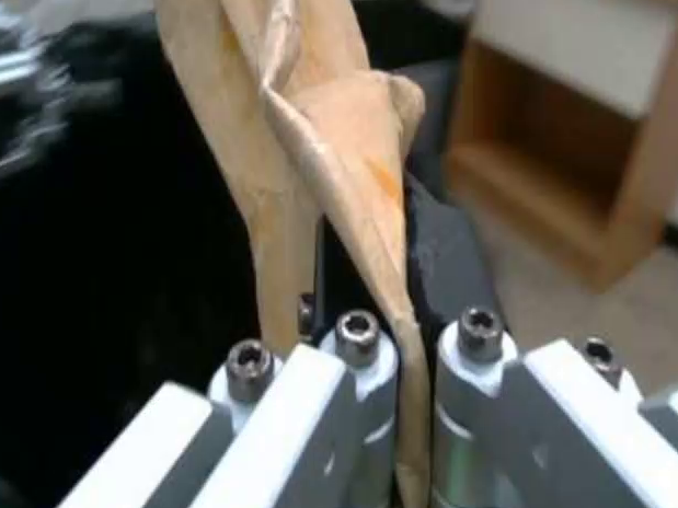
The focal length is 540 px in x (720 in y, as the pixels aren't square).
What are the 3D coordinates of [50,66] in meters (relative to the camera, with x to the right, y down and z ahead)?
(-0.147, -0.072, 0.267)

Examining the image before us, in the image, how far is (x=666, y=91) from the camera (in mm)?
891

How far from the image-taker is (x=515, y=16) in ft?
3.385

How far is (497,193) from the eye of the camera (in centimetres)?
116.5

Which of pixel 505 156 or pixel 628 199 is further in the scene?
pixel 505 156

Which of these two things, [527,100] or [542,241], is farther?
[527,100]

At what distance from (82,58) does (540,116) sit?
4.174 feet

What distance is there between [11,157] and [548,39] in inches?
37.83

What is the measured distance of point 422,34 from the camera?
1.177 metres

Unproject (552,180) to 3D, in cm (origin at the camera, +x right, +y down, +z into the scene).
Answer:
(48.2, -12.6, 120.3)

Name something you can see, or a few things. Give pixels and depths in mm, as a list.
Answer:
- paper bag (291, 57): 124 mm
- dark bin (61, 287): 298 mm

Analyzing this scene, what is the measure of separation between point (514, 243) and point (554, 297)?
0.135 m

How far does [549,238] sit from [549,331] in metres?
0.197

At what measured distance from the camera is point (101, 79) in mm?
284

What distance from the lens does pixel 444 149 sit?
1.341 metres

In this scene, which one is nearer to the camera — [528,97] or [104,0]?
[104,0]

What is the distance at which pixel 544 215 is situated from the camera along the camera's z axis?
109.3 cm

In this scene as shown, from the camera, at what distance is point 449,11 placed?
3.771 ft
